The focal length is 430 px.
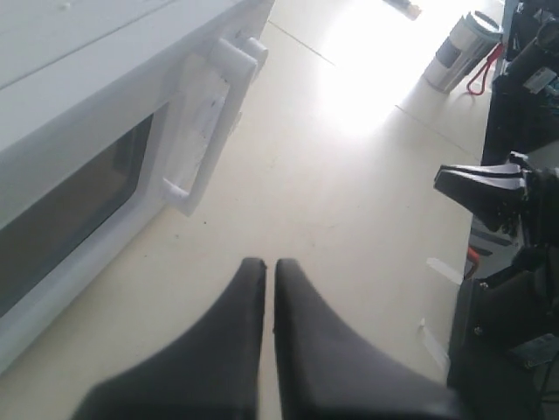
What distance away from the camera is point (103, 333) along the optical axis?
1.267 feet

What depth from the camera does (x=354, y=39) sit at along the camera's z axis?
2.919ft

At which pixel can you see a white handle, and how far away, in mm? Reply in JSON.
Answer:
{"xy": [219, 128], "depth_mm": 358}

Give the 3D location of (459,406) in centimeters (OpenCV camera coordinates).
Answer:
(2.3, 2.7, 5.4)

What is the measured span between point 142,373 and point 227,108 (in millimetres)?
295

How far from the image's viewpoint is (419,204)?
2.135 feet

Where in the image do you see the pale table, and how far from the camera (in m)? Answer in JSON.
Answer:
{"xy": [333, 220], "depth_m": 0.568}

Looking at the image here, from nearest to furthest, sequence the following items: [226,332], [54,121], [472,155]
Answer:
[226,332] < [54,121] < [472,155]

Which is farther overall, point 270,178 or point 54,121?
point 270,178

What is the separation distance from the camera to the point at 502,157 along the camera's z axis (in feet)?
3.843

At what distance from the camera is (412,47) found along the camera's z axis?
964 millimetres

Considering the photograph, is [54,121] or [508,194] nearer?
[54,121]

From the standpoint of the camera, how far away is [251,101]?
65.4 centimetres

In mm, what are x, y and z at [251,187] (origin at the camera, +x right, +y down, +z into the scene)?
(-33, -4, 550)

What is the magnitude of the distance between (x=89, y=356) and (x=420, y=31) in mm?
982

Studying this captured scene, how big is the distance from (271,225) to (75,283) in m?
0.232

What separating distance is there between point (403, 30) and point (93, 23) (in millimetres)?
900

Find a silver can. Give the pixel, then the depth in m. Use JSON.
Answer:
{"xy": [461, 48], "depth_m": 0.820}

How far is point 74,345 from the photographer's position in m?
0.373

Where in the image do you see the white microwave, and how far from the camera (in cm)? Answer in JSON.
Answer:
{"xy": [86, 52], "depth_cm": 23.1}

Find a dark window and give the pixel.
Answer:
(62, 220)

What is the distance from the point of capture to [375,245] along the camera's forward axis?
56.8cm
